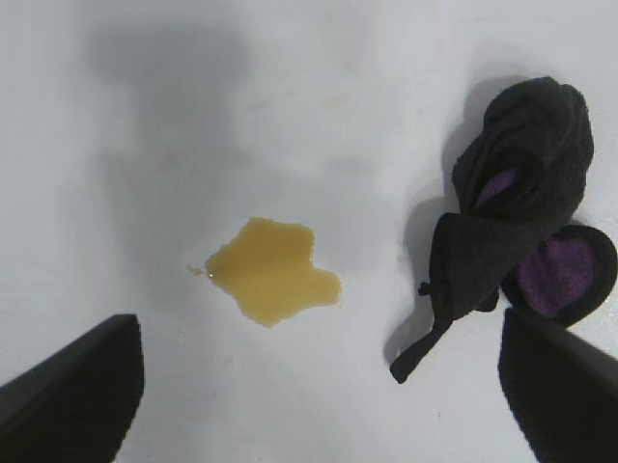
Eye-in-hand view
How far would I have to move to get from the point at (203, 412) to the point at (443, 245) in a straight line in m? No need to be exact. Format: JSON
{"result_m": 0.18}
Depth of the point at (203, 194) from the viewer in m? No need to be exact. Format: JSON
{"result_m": 0.29}
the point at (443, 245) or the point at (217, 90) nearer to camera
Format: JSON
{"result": "point at (443, 245)"}
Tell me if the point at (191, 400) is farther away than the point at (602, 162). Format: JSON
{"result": true}
